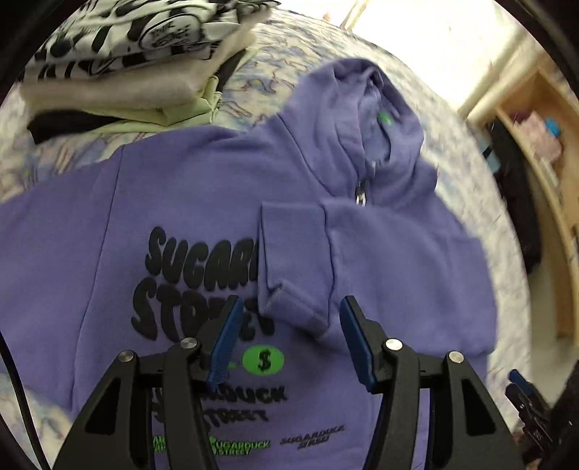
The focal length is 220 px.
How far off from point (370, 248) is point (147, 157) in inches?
7.81

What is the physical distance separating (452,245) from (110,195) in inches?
14.66

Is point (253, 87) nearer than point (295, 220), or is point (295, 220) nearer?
point (295, 220)

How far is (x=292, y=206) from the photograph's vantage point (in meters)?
0.172

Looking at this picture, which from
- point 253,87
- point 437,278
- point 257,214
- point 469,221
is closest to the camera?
point 257,214

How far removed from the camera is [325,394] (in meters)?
0.132

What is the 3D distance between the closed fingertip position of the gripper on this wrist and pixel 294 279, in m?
0.020

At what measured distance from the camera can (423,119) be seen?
39.9 centimetres

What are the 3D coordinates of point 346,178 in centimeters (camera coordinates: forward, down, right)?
(20.3, -6.4, 5.6)

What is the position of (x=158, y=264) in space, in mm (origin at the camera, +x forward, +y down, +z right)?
(126, 12, -83)

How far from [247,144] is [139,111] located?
0.122m

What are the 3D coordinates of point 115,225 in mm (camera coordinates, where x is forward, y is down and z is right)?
(121, -14, -121)

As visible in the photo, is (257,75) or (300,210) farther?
(257,75)

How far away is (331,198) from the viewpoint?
19.0cm

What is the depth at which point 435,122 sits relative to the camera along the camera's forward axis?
0.438 metres

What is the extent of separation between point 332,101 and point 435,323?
0.914 feet

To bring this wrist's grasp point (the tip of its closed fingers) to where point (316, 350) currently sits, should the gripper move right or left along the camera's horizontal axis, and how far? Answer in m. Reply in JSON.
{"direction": "right", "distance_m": 0.020}

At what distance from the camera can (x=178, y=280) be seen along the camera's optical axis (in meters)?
0.128

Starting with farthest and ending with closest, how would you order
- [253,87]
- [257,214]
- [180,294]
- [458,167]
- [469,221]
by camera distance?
[458,167], [469,221], [253,87], [257,214], [180,294]

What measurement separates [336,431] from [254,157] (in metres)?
0.227

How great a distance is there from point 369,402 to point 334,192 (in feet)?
0.604

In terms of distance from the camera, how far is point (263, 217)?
16.2 centimetres

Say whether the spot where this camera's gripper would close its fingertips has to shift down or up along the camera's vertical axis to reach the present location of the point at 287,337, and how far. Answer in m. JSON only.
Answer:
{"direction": "down", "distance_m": 0.027}

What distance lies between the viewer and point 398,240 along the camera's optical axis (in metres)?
0.194

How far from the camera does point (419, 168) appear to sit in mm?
233

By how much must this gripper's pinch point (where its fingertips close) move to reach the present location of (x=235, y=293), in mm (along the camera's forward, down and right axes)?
(8, -4, -34)

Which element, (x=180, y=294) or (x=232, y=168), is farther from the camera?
(x=232, y=168)
